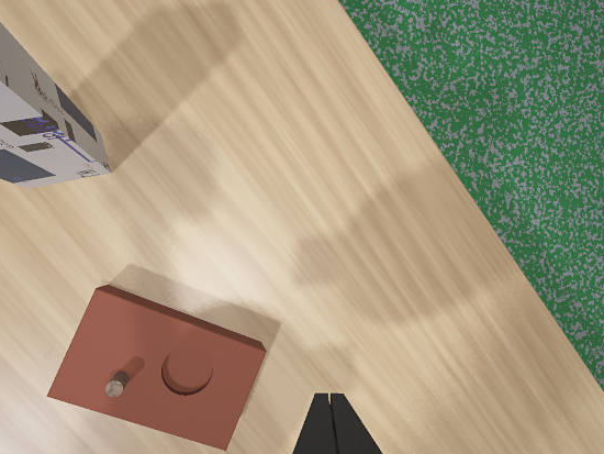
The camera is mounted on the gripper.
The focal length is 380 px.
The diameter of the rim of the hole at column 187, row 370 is 23 millimetres.
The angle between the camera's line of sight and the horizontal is 75 degrees.
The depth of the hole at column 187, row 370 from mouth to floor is 4 millimetres.
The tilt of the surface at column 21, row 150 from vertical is 0 degrees.
